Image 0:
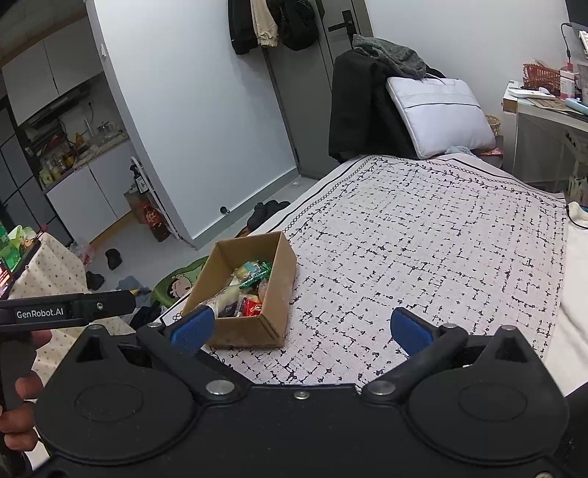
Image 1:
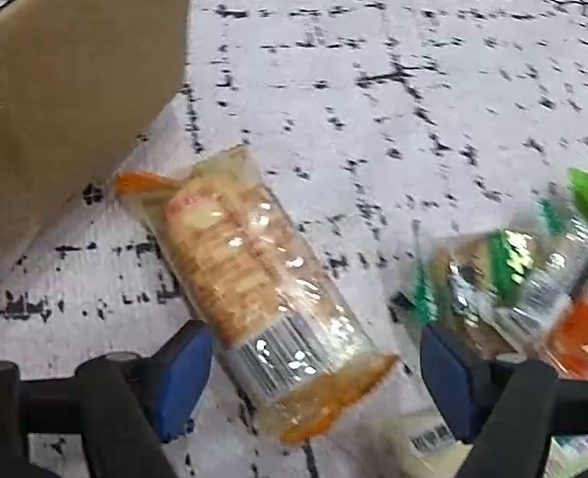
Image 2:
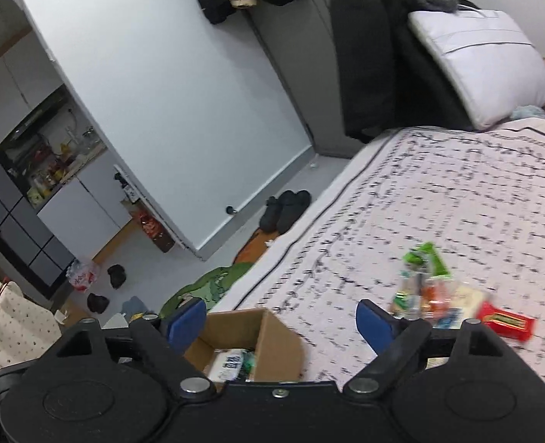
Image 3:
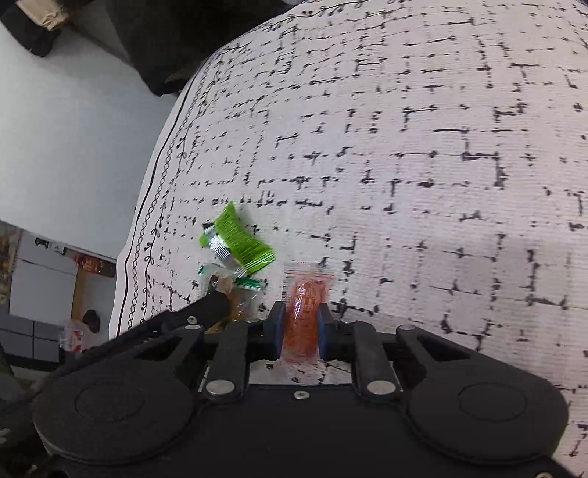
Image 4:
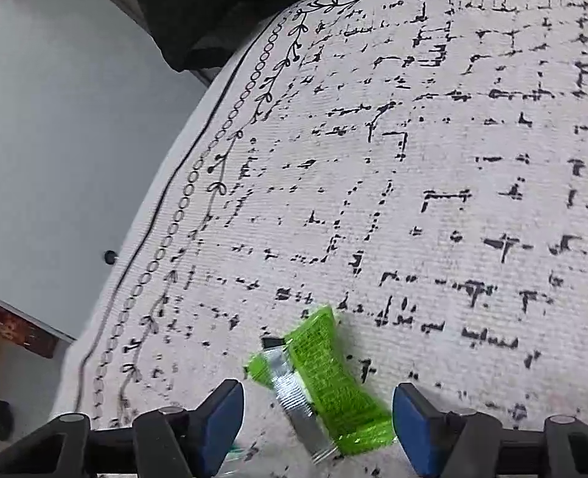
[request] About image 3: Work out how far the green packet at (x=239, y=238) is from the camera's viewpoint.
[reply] 0.198 m
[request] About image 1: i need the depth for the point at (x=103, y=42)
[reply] 0.126 m
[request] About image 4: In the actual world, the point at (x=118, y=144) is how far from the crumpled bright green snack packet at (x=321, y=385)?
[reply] 1.306 m
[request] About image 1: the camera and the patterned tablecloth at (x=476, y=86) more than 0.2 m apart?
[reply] Yes
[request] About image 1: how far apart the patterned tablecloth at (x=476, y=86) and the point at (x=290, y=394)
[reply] 0.178 m
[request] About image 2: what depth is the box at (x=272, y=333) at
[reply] 0.283 m
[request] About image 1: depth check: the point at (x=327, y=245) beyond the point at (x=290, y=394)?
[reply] Yes
